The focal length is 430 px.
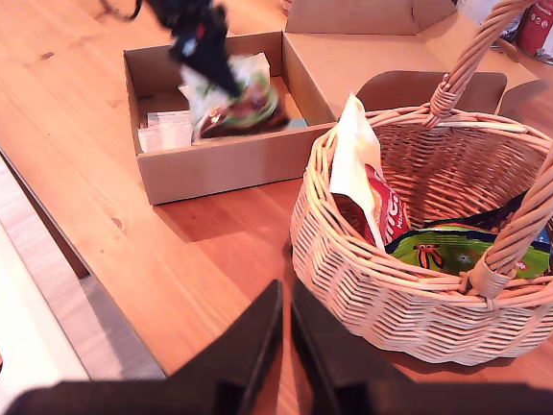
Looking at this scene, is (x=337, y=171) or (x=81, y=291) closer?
(x=337, y=171)

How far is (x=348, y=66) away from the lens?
51.3 cm

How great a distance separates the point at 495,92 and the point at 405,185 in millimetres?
163

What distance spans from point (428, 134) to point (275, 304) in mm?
303

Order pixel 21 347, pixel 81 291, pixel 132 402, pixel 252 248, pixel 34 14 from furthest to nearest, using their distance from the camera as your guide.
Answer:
pixel 81 291 → pixel 34 14 → pixel 252 248 → pixel 21 347 → pixel 132 402

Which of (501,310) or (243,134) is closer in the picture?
(501,310)

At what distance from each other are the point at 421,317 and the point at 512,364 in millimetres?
128

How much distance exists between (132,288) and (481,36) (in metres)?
0.333

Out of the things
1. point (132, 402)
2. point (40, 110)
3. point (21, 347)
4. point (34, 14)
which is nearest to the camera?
point (132, 402)

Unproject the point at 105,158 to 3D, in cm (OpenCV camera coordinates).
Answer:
(-19.5, -5.6, 49.6)

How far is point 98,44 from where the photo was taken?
66.2cm

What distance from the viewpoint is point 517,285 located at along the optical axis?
0.799 ft

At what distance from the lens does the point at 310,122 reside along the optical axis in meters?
0.513

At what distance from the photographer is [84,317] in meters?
1.234

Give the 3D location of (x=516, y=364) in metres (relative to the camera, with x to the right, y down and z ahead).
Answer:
(0.186, 0.122, 0.339)

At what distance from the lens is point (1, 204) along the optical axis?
1517mm

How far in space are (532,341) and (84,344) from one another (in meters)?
1.163

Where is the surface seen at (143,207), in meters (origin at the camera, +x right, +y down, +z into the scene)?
(-0.136, -0.001, 0.447)

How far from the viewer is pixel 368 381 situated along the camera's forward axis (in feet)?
0.250

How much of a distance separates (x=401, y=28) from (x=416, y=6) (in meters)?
0.032

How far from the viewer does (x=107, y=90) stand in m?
0.583

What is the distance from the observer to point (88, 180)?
0.473 meters

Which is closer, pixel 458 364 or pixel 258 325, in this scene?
pixel 258 325
